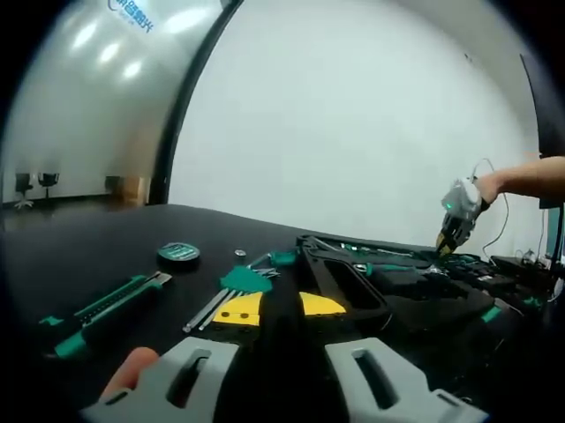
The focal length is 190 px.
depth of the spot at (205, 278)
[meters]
0.171
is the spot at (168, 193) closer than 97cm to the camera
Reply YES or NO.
YES
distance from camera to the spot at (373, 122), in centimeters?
59.2
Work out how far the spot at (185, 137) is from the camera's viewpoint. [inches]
23.6
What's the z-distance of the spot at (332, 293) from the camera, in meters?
0.122
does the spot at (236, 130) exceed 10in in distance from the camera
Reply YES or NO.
YES
